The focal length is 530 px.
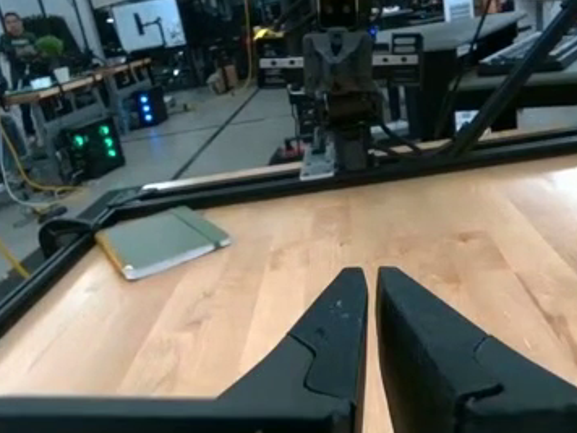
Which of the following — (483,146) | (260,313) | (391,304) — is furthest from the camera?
(483,146)

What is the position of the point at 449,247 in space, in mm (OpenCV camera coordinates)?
(164, 31, 523)

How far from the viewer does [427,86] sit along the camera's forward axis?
103.5 cm

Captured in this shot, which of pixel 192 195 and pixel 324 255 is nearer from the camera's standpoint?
pixel 324 255

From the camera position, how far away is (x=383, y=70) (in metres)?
0.582

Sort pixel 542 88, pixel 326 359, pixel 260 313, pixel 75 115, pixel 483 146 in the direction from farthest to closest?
pixel 75 115, pixel 542 88, pixel 483 146, pixel 260 313, pixel 326 359

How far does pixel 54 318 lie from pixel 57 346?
2.26 inches

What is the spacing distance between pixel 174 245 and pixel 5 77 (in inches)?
175.52

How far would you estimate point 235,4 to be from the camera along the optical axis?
17.527 feet

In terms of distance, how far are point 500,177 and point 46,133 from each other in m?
4.623

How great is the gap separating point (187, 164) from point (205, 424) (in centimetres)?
441.0

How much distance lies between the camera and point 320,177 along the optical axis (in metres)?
0.759

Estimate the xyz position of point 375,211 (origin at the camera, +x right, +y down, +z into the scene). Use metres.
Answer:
(0.109, -0.006, 0.651)

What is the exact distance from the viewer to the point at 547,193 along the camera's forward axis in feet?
1.974

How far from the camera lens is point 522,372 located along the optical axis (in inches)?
2.46

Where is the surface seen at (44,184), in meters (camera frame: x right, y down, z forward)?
(-2.071, -0.279, 4.596)

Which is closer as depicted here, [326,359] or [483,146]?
[326,359]

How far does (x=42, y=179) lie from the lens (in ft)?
15.351

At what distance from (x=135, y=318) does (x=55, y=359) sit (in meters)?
0.075

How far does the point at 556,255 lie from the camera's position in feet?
1.533

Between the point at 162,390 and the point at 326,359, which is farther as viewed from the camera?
the point at 162,390

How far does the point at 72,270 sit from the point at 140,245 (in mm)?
85

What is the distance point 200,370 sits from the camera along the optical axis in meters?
0.417
